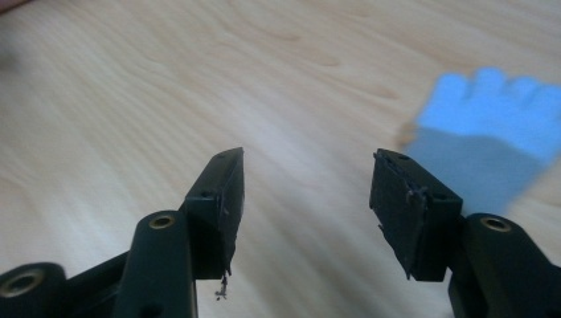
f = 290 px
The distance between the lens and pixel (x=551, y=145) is 0.164 m.
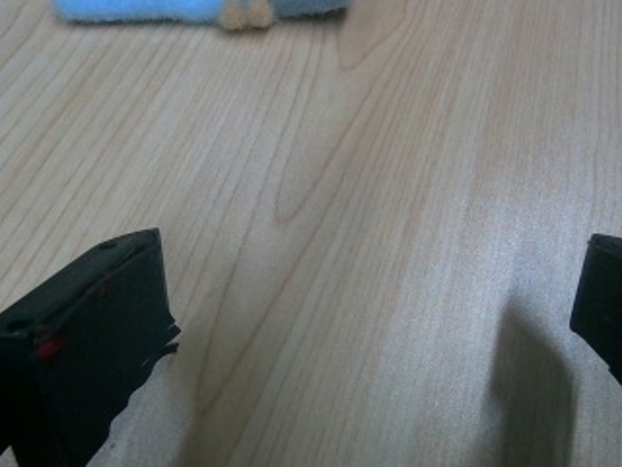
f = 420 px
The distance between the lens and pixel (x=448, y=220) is 0.114 m.
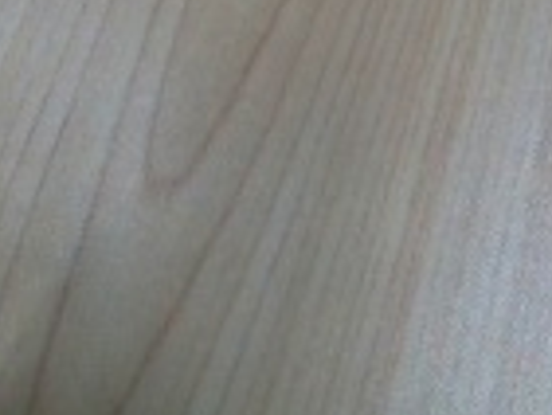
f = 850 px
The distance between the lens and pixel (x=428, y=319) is 0.105 m.
